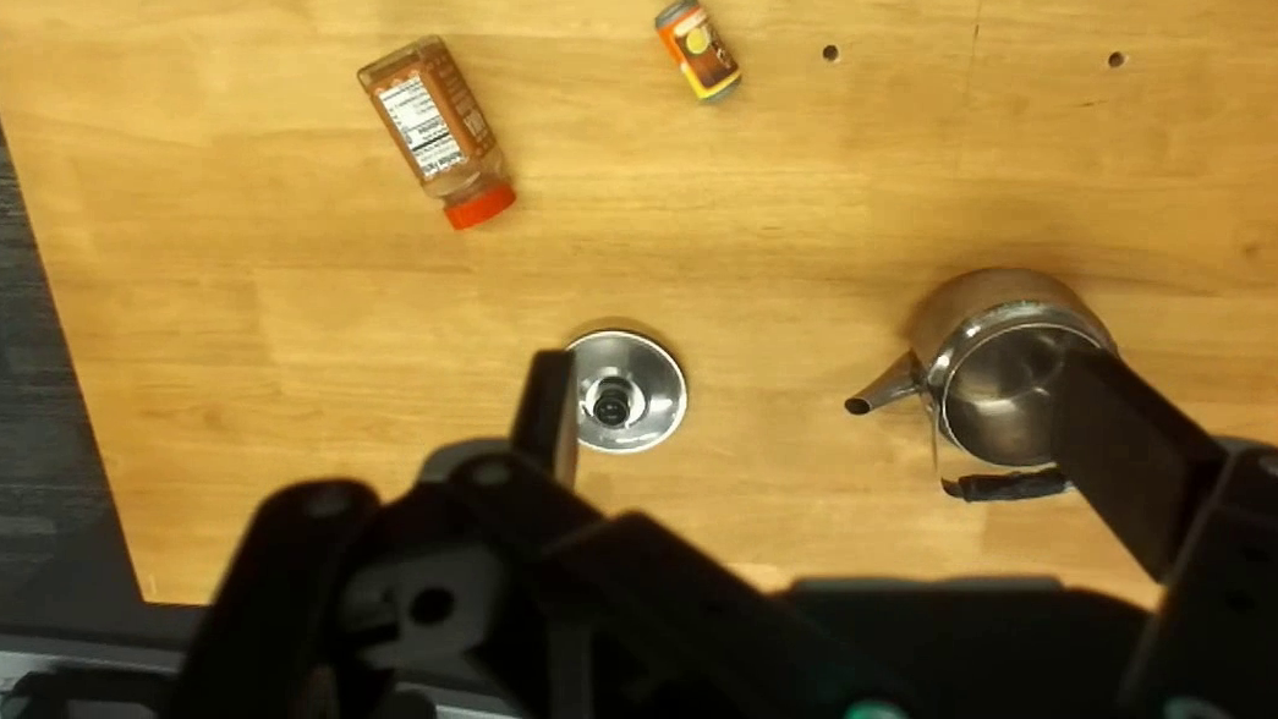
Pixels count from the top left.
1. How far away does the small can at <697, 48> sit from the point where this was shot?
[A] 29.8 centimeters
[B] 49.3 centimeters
B
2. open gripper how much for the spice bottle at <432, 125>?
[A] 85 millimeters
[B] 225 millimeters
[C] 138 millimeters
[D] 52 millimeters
D
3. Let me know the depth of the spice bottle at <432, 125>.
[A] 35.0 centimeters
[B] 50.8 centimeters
B
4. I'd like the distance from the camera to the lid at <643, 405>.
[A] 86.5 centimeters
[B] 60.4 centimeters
B
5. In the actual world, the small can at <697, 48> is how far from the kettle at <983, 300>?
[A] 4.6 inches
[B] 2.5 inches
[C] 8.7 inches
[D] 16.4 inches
C
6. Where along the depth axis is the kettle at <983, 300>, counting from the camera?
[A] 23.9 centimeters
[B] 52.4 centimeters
B
